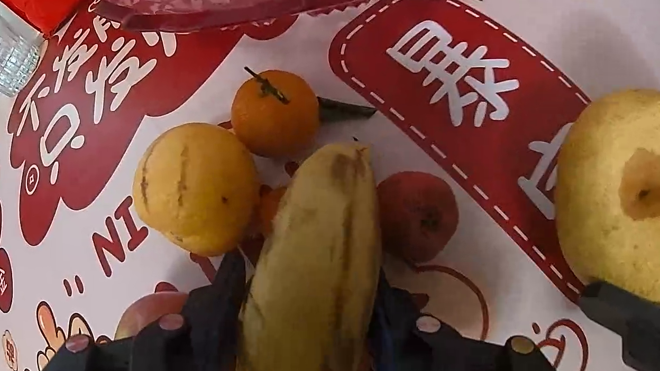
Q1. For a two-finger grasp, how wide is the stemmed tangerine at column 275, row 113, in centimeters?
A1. about 4 cm

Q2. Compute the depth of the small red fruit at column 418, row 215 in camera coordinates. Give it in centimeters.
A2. about 11 cm

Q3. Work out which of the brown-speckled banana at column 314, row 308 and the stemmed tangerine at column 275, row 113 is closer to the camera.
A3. the brown-speckled banana

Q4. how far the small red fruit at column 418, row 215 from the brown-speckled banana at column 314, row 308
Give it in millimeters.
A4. about 53 mm

